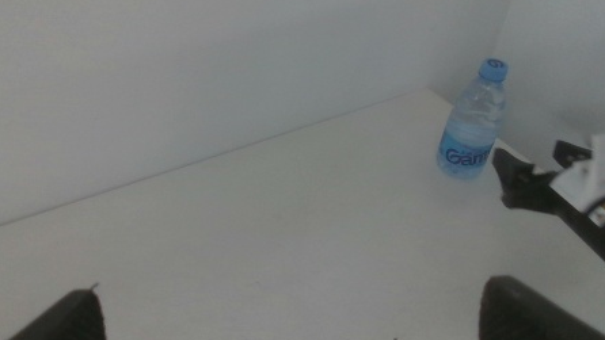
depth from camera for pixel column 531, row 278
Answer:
Approx. 697 mm
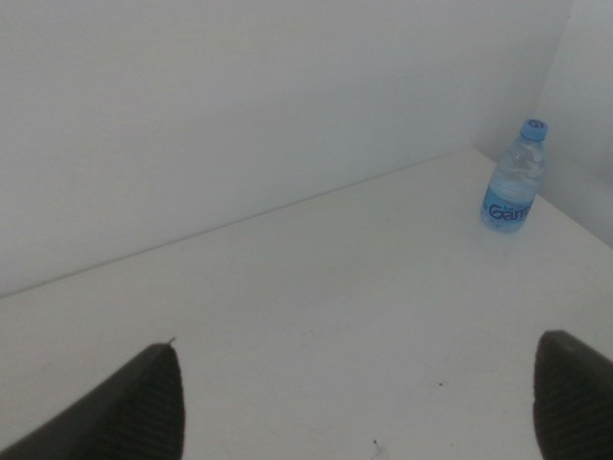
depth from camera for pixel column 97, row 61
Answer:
Approx. 573 mm
